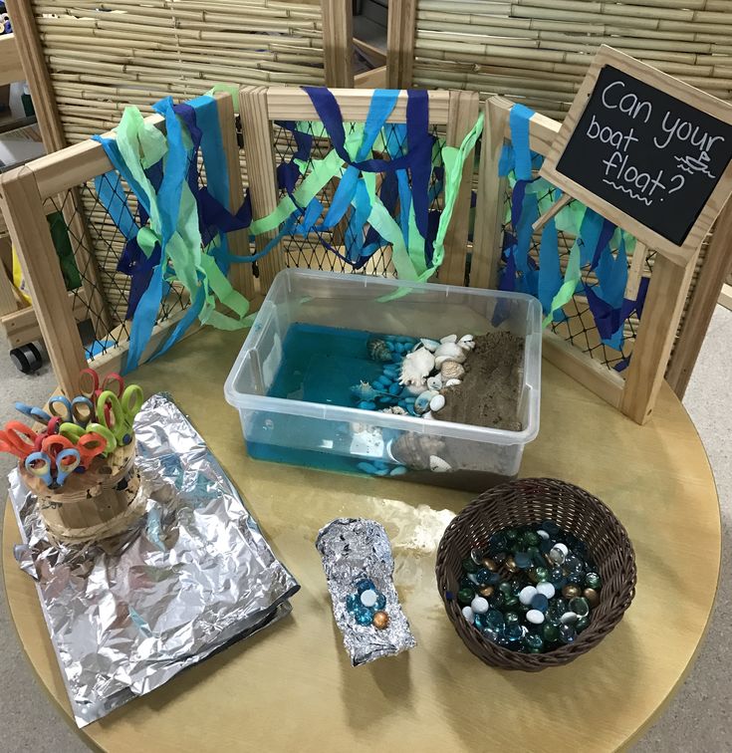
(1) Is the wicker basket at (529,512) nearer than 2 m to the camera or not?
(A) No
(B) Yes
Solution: B
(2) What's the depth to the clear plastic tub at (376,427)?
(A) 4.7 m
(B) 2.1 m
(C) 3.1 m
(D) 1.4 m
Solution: D
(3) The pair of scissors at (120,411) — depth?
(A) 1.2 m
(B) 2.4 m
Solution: A
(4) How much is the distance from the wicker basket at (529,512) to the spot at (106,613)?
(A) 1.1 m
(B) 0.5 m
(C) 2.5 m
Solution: B
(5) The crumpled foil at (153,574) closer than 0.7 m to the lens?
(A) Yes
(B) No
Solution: B
